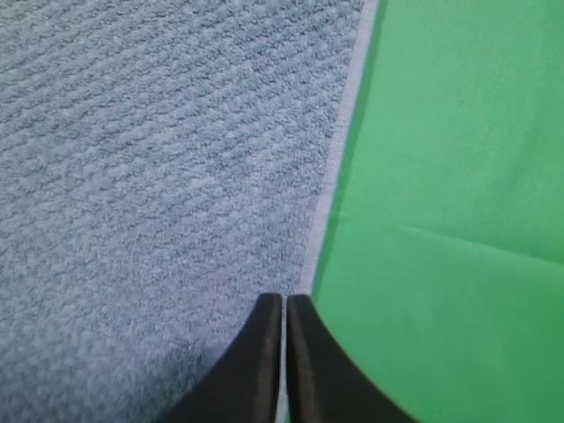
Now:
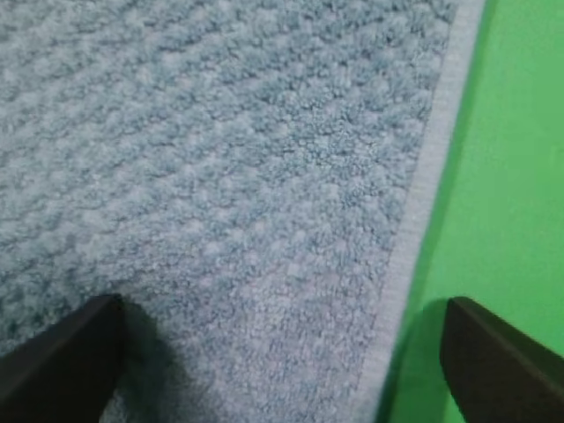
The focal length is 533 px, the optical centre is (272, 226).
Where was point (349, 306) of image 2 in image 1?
[307, 168]
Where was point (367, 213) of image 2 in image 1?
[318, 116]
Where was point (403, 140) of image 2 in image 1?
[338, 74]
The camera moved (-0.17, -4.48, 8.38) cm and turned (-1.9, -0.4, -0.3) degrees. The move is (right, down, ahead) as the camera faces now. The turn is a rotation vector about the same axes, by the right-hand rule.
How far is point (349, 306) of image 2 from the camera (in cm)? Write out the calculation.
Same point in image 1: (307, 168)
Lens distortion: small
With the camera's turn undone = (307, 168) rotated by (1.9, 0.4, 0.3) degrees = (311, 150)
Parallax in y = 150 − 306 = -156 px
Pixels from centre = 150 − 226 = -76 px
Depth = (focal length × move down − pixels from centre × move ahead) ÷ parallax = (533 × (-4.48) − (-76) × 8.38) ÷ (-156) = (-2387.84 − (-636.88)) ÷ (-156) = -1750.96 ÷ (-156) = 11.2 cm
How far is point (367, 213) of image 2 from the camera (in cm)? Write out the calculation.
Same point in image 1: (318, 116)
Lens distortion: small
With the camera's turn undone = (318, 116) rotated by (1.9, 0.4, 0.3) degrees = (323, 98)
Parallax in y = 98 − 213 = -115 px
Pixels from centre = 98 − 226 = -128 px
Depth = (focal length × move down − pixels from centre × move ahead) ÷ parallax = (533 × (-4.48) − (-128) × 8.38) ÷ (-115) = (-2387.84 − (-1072.64)) ÷ (-115) = -1315.2 ÷ (-115) = 11.4 cm
